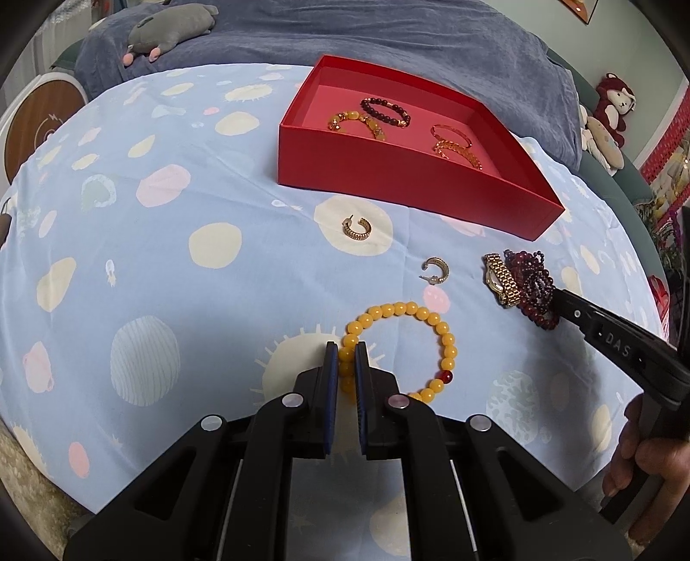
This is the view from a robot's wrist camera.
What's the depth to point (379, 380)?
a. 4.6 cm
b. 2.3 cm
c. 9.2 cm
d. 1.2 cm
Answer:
c
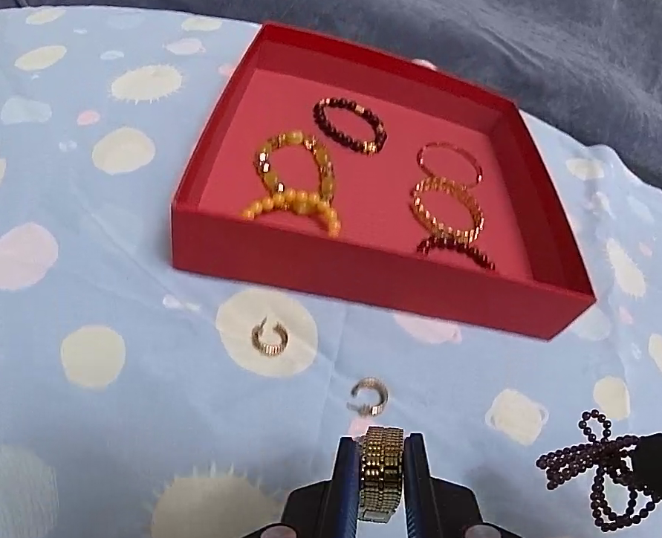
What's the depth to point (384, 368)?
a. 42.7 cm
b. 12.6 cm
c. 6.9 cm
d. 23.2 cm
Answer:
d
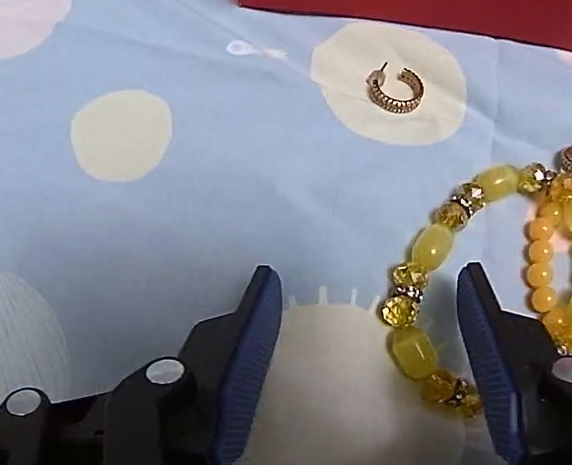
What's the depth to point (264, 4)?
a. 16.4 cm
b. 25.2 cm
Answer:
a
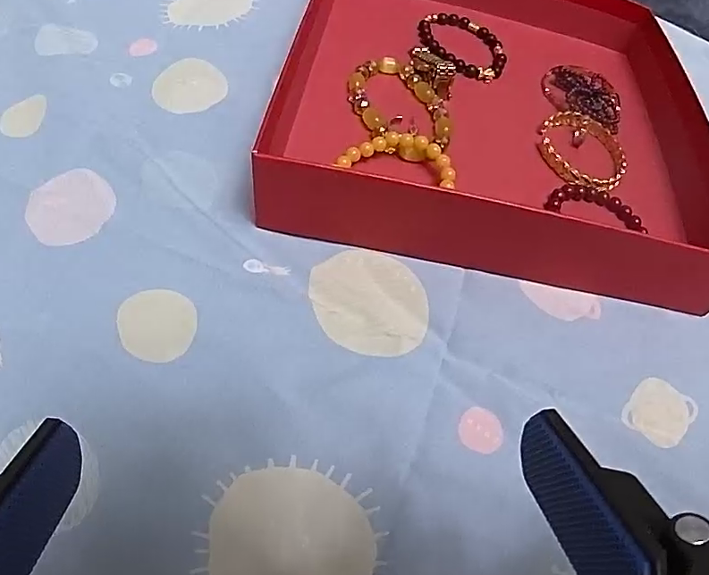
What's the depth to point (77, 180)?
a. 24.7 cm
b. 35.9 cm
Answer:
a
